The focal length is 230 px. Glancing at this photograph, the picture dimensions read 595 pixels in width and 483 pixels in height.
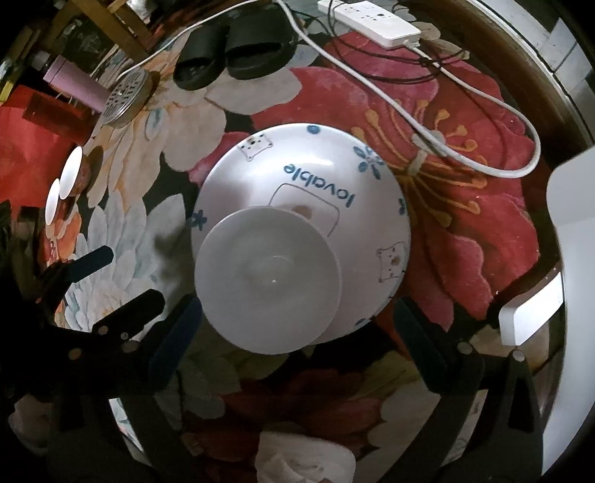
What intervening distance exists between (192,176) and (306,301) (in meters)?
0.213

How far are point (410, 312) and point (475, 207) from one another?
0.655 feet

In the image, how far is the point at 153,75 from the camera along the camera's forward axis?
1.057 ft

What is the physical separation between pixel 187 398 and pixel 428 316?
0.327 metres

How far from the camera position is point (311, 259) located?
169 mm

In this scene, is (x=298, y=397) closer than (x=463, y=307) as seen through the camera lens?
No

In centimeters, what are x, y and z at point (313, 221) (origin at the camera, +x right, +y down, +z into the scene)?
(1.7, -1.5, 20.2)

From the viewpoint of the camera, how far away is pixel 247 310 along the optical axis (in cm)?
17.7

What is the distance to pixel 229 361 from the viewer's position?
0.229 metres

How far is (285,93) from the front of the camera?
10.11 inches

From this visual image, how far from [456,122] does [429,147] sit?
69mm

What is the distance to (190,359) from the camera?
242 millimetres

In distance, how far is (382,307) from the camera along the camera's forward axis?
0.157m

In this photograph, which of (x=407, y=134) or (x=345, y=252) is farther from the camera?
(x=407, y=134)

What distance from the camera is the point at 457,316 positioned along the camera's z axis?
191 mm

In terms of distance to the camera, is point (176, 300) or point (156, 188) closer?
point (176, 300)

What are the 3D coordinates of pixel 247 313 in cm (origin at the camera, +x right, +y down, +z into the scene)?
(-3.7, 6.1, 17.5)

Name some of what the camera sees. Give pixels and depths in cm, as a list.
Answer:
- small dish (268,282): 18.8 cm
